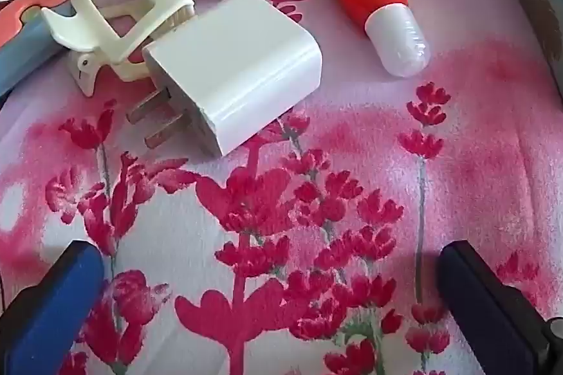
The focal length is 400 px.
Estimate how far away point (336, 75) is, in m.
0.14
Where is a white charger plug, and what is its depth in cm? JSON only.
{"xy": [238, 64], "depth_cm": 11.3}
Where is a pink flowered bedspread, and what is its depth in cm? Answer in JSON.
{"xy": [270, 362], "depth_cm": 9.0}
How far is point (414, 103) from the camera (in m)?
0.13
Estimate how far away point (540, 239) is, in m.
0.10
